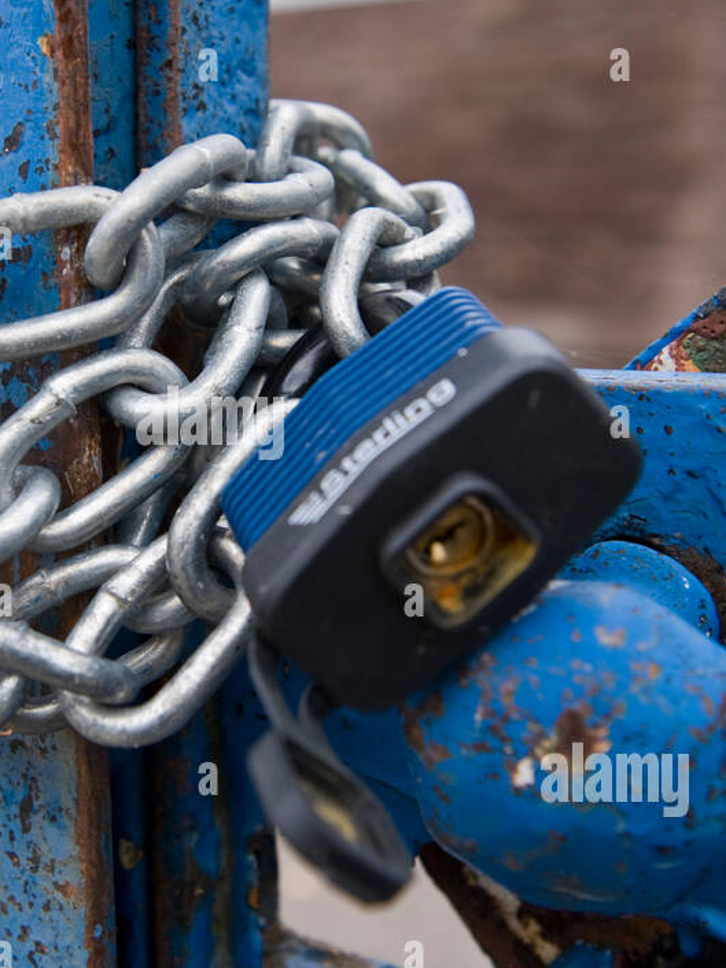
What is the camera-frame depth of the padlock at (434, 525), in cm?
25.7
